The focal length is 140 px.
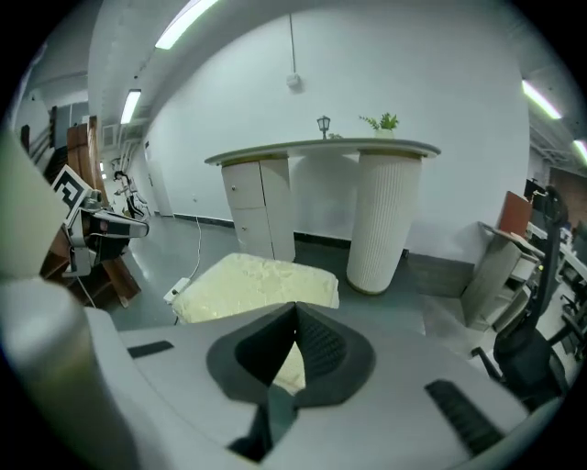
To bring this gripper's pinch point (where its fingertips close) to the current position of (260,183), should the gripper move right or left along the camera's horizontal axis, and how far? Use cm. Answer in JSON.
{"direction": "left", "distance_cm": 17.0}

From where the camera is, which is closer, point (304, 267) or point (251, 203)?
point (304, 267)

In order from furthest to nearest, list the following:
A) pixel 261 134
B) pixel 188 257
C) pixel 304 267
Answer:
pixel 188 257 → pixel 261 134 → pixel 304 267

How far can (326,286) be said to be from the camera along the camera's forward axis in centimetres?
27.9

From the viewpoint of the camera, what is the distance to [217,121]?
1120 millimetres

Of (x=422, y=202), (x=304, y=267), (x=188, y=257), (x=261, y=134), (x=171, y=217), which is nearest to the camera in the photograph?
(x=304, y=267)

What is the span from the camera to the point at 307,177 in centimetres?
104.0

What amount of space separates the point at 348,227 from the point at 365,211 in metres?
0.504

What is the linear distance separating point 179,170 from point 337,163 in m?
2.351

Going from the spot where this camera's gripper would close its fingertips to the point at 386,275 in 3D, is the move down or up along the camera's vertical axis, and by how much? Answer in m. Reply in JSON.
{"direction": "down", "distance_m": 0.175}

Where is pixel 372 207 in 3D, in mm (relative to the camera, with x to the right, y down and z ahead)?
(336, -117, 549)

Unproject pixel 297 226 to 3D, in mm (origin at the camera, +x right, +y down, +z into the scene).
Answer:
(22, -71, 1265)

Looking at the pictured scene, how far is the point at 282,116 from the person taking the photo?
0.898 metres

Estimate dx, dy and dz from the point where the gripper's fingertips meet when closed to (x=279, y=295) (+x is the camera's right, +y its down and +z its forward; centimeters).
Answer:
(-2.5, 6.9, 15.6)

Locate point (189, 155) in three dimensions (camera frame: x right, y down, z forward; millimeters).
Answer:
(-1461, -1084, 1489)

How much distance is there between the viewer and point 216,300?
258mm

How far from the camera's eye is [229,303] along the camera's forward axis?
252 mm

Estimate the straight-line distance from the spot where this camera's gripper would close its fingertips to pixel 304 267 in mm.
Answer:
224

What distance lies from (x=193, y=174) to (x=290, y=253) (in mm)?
1819

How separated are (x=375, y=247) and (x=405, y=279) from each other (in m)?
0.484

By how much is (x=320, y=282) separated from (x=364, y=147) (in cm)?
48.9

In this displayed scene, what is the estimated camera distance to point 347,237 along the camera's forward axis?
3.668 feet

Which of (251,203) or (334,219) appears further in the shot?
(334,219)

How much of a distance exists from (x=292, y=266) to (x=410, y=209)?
0.557 m

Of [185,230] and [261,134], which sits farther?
[185,230]

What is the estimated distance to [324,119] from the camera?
2.070 feet

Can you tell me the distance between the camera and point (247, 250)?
86.0 cm
